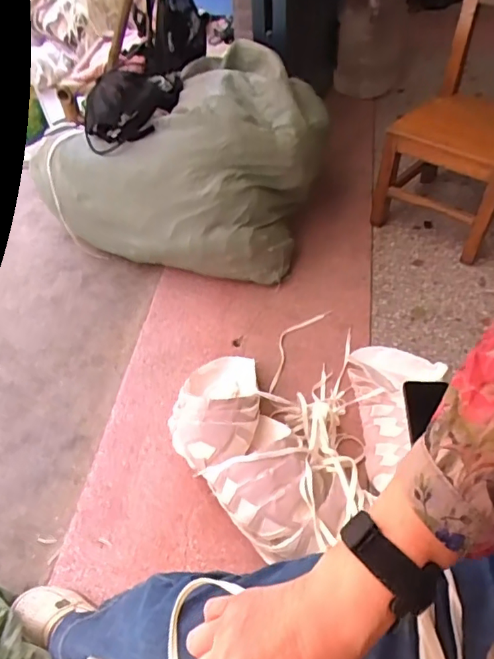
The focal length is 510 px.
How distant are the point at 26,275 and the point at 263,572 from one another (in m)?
1.105

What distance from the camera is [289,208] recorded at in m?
1.203

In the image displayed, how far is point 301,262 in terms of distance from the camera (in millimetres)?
1243

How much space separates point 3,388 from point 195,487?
51.3cm

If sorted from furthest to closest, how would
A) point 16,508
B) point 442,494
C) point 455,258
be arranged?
point 455,258 → point 16,508 → point 442,494

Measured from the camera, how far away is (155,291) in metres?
1.218

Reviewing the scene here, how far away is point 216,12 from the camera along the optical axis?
228.2cm

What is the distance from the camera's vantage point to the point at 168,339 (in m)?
1.126

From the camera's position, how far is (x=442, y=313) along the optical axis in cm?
115.5

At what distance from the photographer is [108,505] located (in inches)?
35.34

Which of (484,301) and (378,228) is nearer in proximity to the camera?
(484,301)

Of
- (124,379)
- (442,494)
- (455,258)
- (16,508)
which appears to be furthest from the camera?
(455,258)

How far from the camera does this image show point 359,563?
11.62 inches

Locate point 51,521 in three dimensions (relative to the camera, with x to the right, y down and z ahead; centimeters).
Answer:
(-34.9, 34.2, 91.0)

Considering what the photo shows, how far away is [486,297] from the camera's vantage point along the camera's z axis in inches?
46.45

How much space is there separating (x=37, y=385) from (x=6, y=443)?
0.474ft

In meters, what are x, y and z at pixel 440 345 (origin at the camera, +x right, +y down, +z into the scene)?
(0.415, 0.035, 1.093)

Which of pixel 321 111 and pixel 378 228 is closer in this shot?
pixel 321 111

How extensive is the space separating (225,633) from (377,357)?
30.11 inches

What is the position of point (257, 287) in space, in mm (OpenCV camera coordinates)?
(26, -99, 1207)

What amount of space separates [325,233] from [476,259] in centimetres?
37.4

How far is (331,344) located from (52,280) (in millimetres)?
706

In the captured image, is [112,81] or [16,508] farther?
[112,81]
